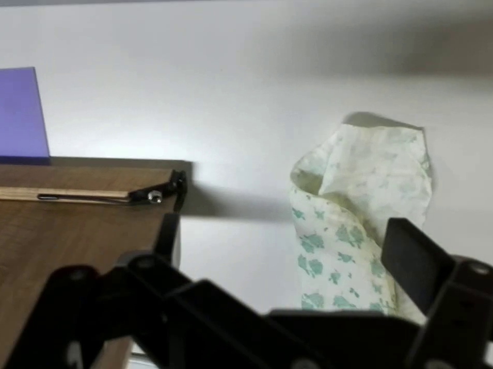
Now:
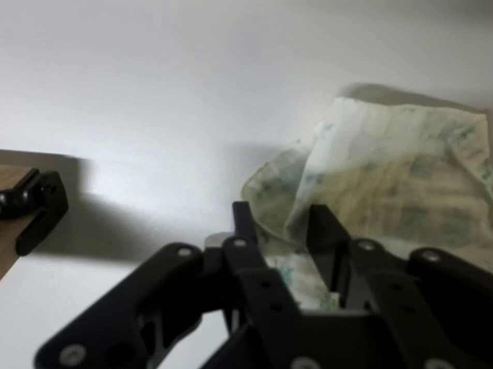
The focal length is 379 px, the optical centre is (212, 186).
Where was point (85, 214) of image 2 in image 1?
[196, 191]
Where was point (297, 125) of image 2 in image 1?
[317, 137]
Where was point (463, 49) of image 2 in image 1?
[408, 92]
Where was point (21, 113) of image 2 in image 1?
[159, 137]
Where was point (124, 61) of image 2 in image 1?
[218, 106]
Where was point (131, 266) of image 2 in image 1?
[224, 219]
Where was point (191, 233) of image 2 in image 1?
[258, 200]
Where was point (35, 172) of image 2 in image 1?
[174, 171]
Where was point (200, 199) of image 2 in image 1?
[263, 180]
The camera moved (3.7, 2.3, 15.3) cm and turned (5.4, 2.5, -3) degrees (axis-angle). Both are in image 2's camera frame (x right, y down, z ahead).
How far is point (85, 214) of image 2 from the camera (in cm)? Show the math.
Same point in image 1: (196, 191)
Lens distortion: small
Without the rotation = (196, 191) rotated by (-5.4, -2.5, 3) degrees = (178, 226)
Disparity in x = 178 − 85 = 93 px
Pixels from centre = 178 − 212 = -34 px
Depth = (focal length × move right − pixels from centre × move ahead) ÷ disparity = (379 × 3.7 − (-34) × 15.3) ÷ 93 = (1402.3 − (-520.2)) ÷ 93 = 1922.5 ÷ 93 = 20.7 cm
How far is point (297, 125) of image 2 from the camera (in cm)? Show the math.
Same point in image 1: (317, 137)
Lens distortion: small
Without the rotation = (317, 137) rotated by (-5.4, -2.5, 3) degrees = (300, 178)
Disparity in y = 178 − 125 = 53 px
Pixels from centre = 178 − 186 = -8 px
Depth = (focal length × move down − pixels from centre × move ahead) ÷ disparity = (379 × 2.3 − (-8) × 15.3) ÷ 53 = (871.7 − (-122.4)) ÷ 53 = 994.1 ÷ 53 = 18.8 cm
